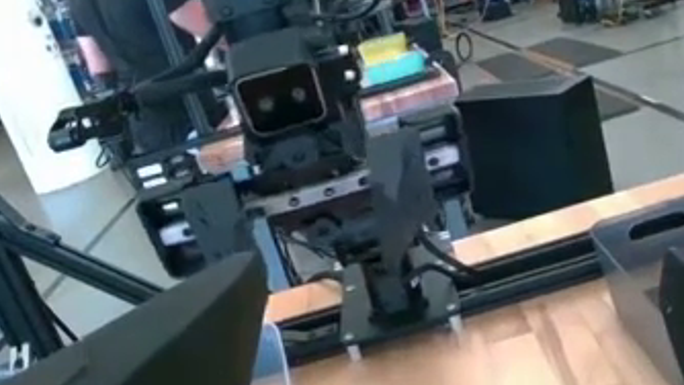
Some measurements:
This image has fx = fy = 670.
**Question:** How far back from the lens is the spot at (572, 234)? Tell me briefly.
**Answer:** The spot at (572, 234) is at a depth of 0.748 meters.

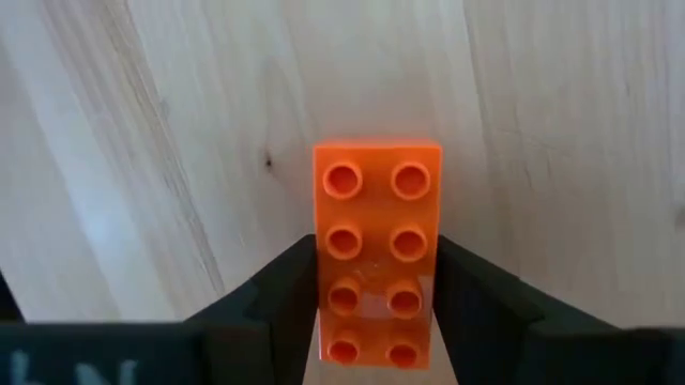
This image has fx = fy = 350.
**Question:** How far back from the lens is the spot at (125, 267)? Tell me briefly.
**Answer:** The spot at (125, 267) is at a depth of 0.120 meters.

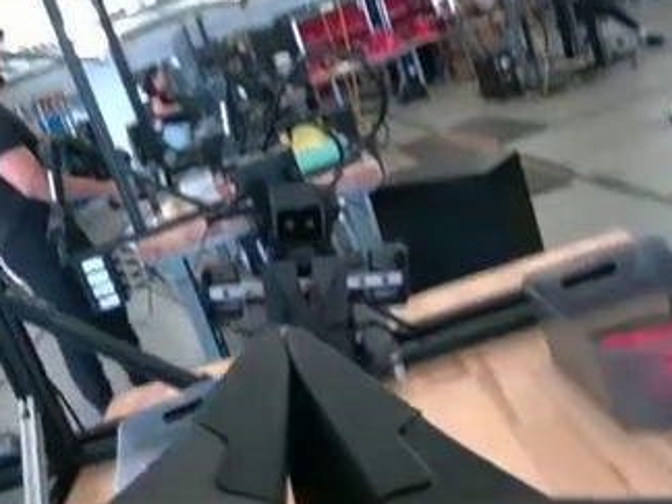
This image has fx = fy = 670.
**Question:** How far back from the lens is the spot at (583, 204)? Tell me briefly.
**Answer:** The spot at (583, 204) is at a depth of 3.566 meters.

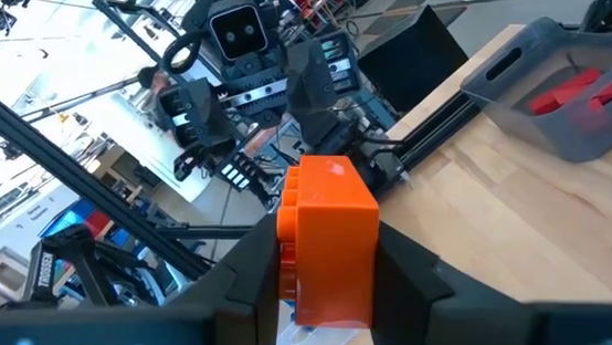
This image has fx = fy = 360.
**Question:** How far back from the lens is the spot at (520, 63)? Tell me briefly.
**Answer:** The spot at (520, 63) is at a depth of 0.521 meters.

